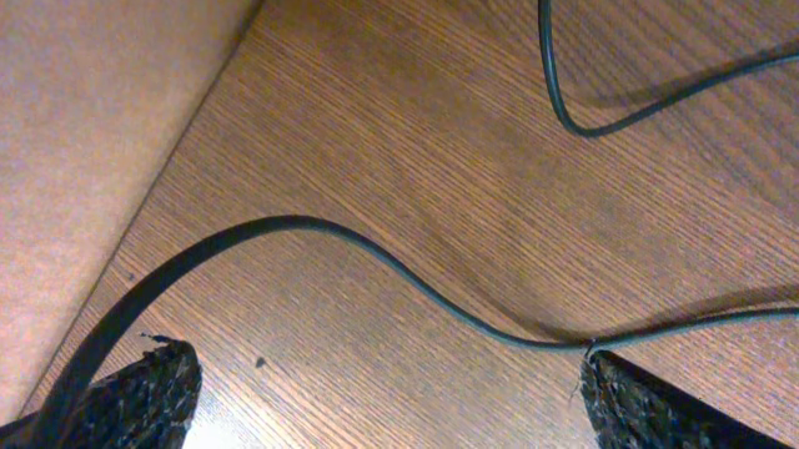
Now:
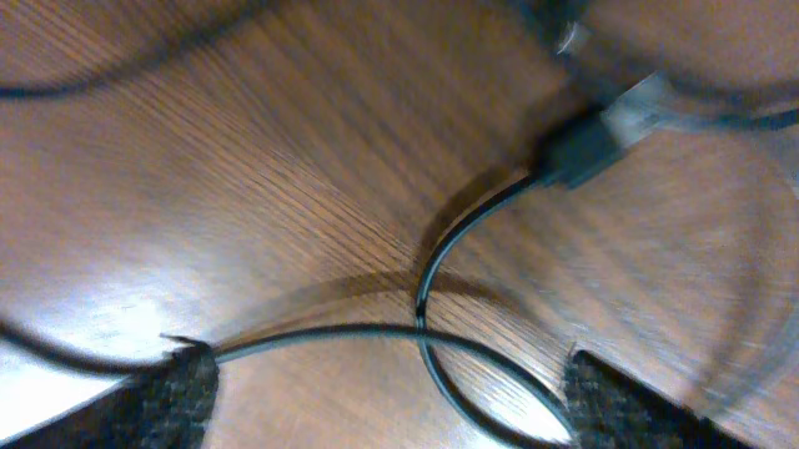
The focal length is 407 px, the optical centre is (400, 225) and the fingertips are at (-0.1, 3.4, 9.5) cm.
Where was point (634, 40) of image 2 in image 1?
out of view
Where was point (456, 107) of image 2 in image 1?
out of view
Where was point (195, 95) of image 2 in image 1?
[657, 139]
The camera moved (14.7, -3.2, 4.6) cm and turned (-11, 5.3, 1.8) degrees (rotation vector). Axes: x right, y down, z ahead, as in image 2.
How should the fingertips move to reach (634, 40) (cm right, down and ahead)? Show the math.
In image 1: out of view, so can't triangulate
Depth by eye: about 10.1 cm
Right of the camera = (x - centre x) * depth / focal length = (634 - 400) * 10.1 / 407 = 5.8 cm
Down from the camera = (y - centre y) * depth / focal length = (40 - 225) * 10.1 / 407 = -4.6 cm
From the fingertips = (right, down, depth) - fingertips = (5.8, -4.6, 10.1) - (-0.1, 3.4, 9.5) = (5.9, -8.0, 0.6) cm
If I closed now, would that point be between the fingertips? no
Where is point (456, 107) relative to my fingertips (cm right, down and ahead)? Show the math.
In image 1: out of view, so can't triangulate
Depth by eye: about 10.9 cm
Right of the camera = (x - centre x) * depth / focal length = (456 - 400) * 10.9 / 407 = 1.5 cm
Down from the camera = (y - centre y) * depth / focal length = (107 - 225) * 10.9 / 407 = -3.2 cm
From the fingertips = (right, down, depth) - fingertips = (1.5, -3.2, 10.9) - (-0.1, 3.4, 9.5) = (1.6, -6.6, 1.4) cm
If I closed now, would that point be between the fingertips? no
